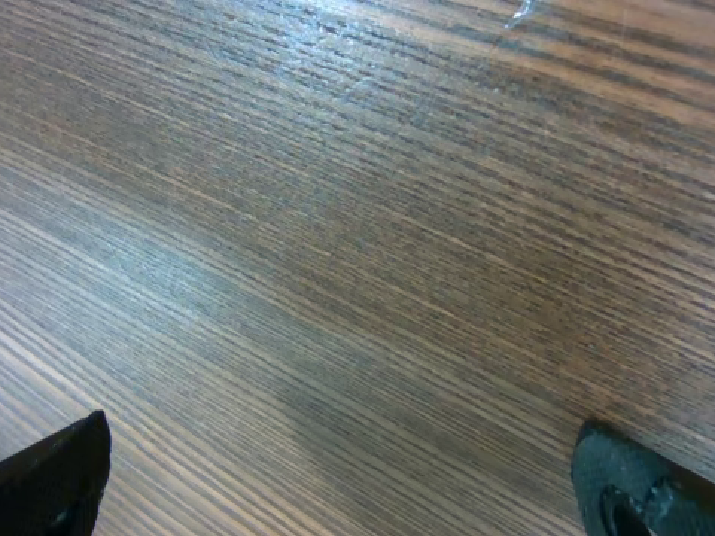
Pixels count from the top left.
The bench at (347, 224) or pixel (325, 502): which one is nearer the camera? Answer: The bench at (347, 224).
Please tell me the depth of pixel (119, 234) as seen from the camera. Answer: About 13 cm.
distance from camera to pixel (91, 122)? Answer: About 12 cm.
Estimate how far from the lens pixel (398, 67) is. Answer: About 9 cm.
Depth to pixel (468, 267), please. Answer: About 9 cm.
